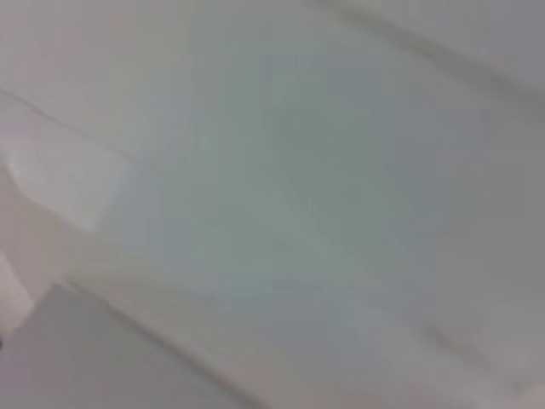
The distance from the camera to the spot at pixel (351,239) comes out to 648 mm.
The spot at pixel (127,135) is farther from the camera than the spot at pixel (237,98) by 176 mm.
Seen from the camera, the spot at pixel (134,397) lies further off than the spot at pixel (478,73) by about 1050 mm.
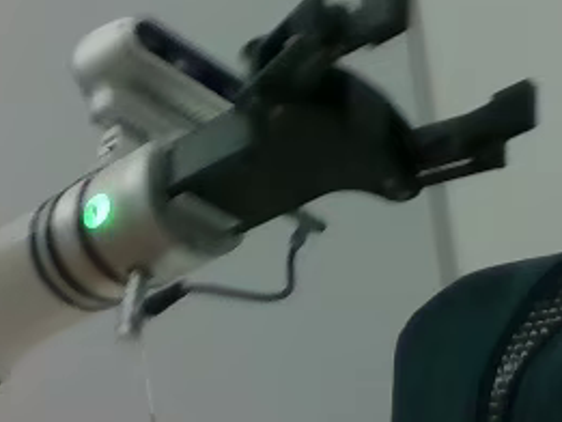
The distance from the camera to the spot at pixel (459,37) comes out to 1460 mm.
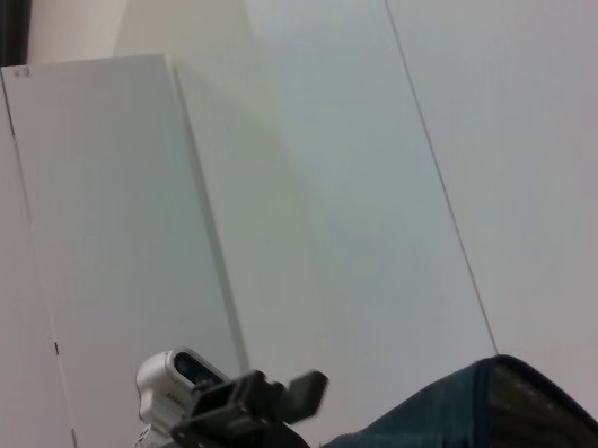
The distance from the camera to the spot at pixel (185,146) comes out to 1633 mm.
